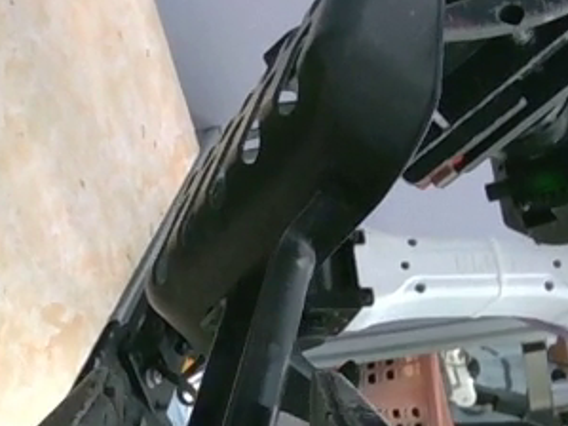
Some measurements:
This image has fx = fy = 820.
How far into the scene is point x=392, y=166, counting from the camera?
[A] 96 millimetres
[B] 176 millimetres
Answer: [B] 176 millimetres
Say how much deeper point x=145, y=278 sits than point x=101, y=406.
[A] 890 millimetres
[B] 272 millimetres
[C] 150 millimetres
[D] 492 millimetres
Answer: [D] 492 millimetres
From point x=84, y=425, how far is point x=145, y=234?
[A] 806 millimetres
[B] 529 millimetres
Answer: [B] 529 millimetres
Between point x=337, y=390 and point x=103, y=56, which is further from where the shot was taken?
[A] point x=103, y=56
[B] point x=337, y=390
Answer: [A] point x=103, y=56
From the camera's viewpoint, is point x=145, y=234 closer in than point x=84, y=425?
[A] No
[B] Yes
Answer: [A] No
